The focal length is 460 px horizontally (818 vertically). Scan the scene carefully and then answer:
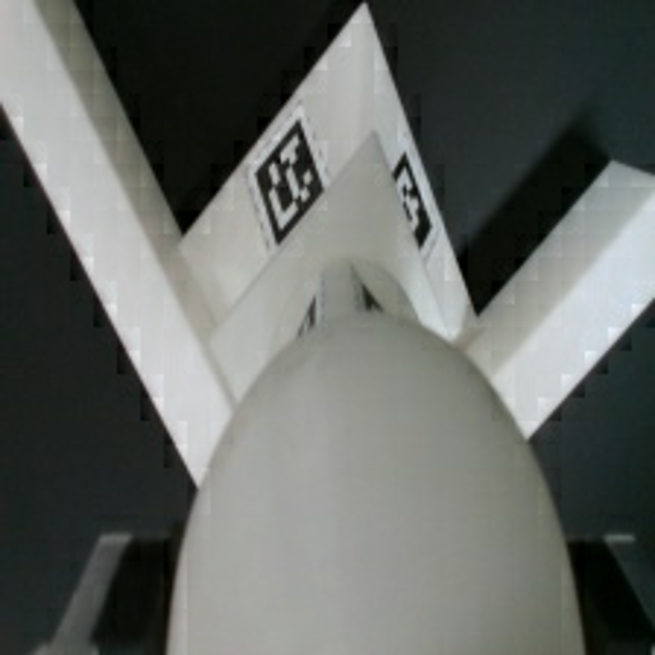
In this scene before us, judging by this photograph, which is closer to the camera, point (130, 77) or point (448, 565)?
point (448, 565)

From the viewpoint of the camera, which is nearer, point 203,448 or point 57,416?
point 203,448

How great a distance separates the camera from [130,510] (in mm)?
202

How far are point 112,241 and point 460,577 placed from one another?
12.9 cm

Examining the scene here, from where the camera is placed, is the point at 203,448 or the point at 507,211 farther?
the point at 507,211

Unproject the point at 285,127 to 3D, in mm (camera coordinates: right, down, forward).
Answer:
(-17, -41, 170)

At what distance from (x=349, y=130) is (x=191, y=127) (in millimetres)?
60

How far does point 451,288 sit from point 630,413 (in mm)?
98

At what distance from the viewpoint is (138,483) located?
7.88 inches

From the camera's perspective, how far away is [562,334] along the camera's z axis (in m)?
0.167

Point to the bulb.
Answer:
(366, 483)

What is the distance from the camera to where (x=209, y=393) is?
0.161m

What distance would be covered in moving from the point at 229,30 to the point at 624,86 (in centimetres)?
15.5

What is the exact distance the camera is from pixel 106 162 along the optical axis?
0.146 m

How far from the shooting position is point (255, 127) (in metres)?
0.178

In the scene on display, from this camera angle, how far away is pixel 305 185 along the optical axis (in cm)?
16.4

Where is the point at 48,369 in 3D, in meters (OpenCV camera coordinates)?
(-0.116, 0.011, 0.189)

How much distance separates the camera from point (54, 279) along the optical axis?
0.599ft
